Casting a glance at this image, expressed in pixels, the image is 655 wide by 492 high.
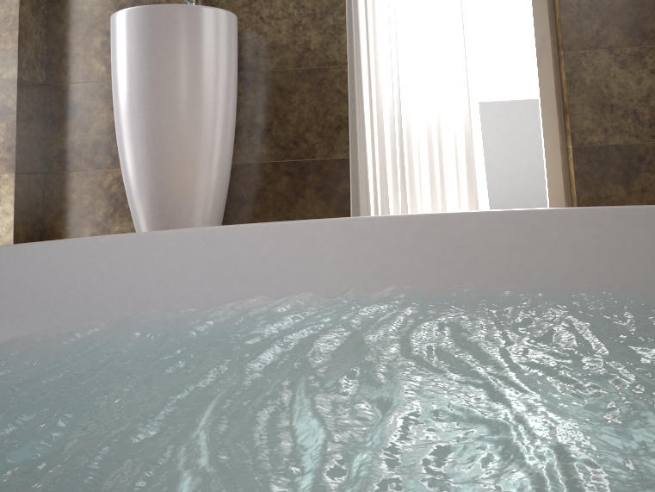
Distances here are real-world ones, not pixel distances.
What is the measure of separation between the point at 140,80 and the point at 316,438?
6.78 ft

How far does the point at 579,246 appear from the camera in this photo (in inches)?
54.6

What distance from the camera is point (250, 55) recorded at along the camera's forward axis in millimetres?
2873

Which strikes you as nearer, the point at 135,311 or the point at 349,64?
the point at 135,311

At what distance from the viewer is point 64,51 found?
9.83ft

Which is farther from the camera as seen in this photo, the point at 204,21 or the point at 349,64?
the point at 349,64

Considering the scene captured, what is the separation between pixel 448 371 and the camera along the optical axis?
84cm

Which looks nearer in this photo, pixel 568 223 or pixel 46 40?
pixel 568 223

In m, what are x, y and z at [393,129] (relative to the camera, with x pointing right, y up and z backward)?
(0.25, 0.43, -2.77)

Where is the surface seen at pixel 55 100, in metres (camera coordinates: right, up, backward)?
(-1.11, 0.58, -3.02)

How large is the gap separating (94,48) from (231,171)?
0.77 meters

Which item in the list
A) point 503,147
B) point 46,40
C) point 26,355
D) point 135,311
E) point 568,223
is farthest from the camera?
point 503,147

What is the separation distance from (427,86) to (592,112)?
62cm

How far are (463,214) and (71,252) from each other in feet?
2.35

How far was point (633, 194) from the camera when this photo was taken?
2.70 meters

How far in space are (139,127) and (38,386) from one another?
5.87 ft

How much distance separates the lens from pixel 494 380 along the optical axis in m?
0.79

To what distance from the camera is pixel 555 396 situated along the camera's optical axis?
0.74 metres

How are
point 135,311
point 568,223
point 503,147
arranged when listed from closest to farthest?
point 135,311
point 568,223
point 503,147

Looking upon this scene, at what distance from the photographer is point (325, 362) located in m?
0.93

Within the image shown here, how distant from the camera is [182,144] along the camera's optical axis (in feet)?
8.32

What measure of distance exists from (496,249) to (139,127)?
152cm

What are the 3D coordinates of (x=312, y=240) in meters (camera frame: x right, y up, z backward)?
(-0.03, 0.01, -1.44)
